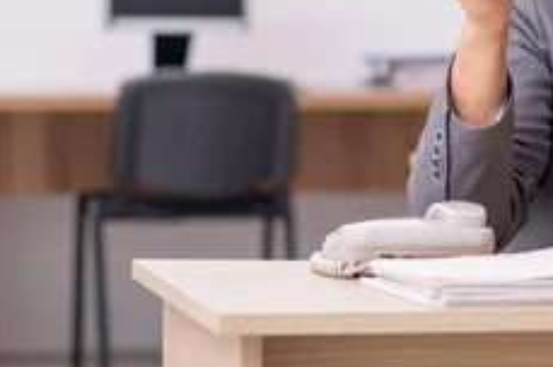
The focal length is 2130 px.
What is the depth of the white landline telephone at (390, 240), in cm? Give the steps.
Opposite edges: (308, 260), (492, 229)
True size across the line of sight ≈ 17.0 cm
Apparent size = √((492 − 308)² + (260 − 229)²) = 187 px
Distance from the camera = focal length × true size ÷ apparent size = 2130 × 17.0 ÷ 187 = 193.6 cm
